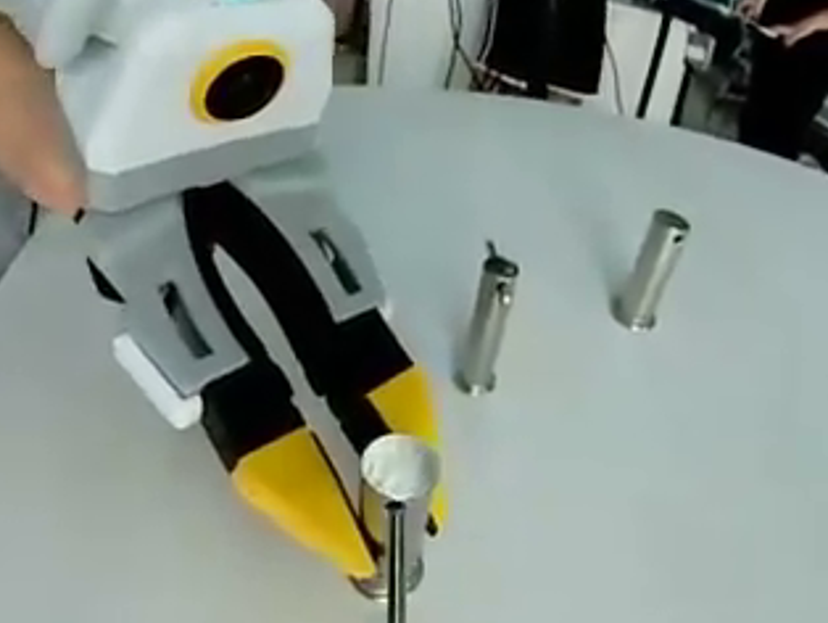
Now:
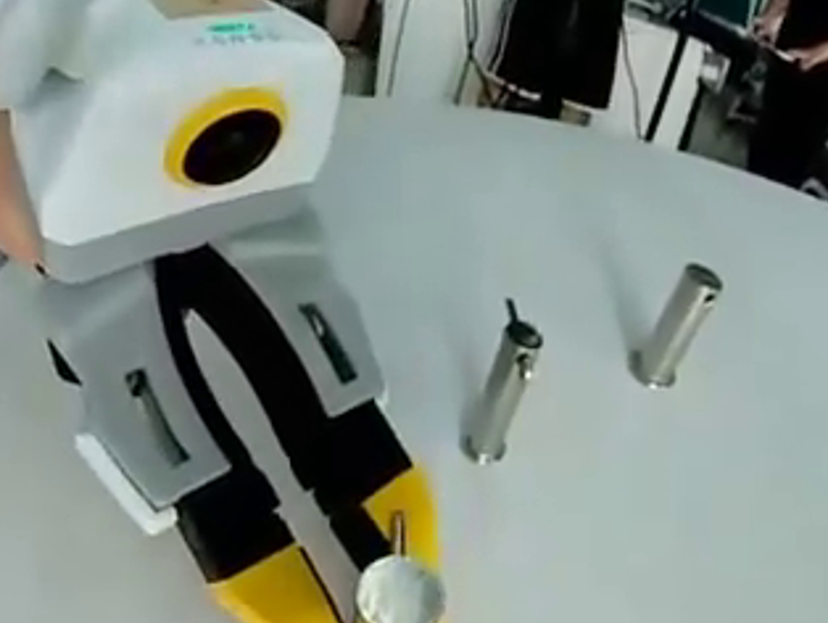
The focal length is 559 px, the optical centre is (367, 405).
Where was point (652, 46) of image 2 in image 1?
[637, 29]
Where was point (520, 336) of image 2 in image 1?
[499, 268]
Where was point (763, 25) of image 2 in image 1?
[750, 4]
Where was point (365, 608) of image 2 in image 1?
[369, 475]
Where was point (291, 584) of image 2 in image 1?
[303, 463]
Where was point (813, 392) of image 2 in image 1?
[795, 334]
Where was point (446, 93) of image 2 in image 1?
[436, 82]
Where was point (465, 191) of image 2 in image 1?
[452, 164]
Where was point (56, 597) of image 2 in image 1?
[82, 532]
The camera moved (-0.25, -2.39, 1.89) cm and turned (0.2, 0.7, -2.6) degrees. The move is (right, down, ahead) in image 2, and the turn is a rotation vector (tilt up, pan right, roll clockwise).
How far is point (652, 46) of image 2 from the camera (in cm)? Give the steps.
In image 1: (637, 29)
Lens distortion: too large to triangulate
Depth by eye ≈ 143.3 cm
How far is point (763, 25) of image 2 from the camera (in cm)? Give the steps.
In image 1: (750, 4)
Lens distortion: too large to triangulate
Depth by eye ≈ 116.1 cm
